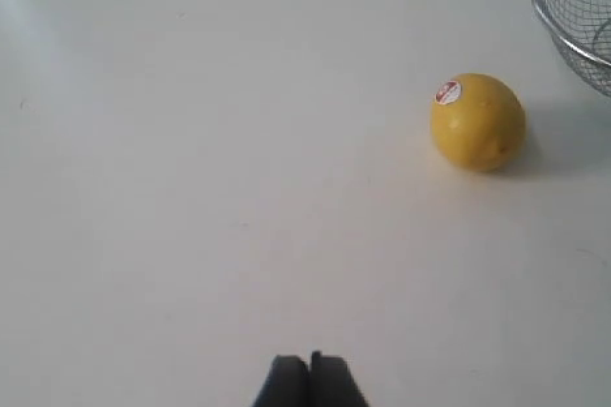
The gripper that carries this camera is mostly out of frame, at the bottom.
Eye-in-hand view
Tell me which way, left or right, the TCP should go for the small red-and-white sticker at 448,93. right
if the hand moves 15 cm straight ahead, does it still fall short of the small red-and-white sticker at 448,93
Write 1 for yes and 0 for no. 1
